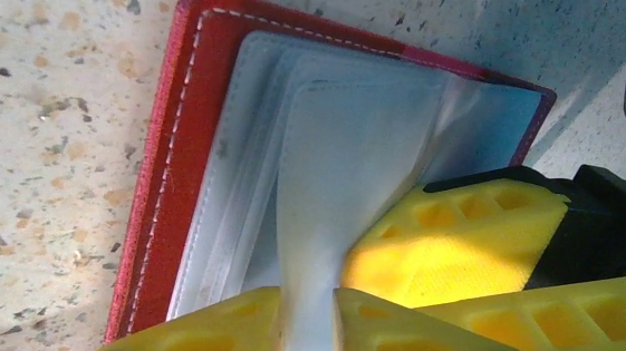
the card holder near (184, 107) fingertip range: 0.050 metres
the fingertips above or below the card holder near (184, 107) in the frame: below
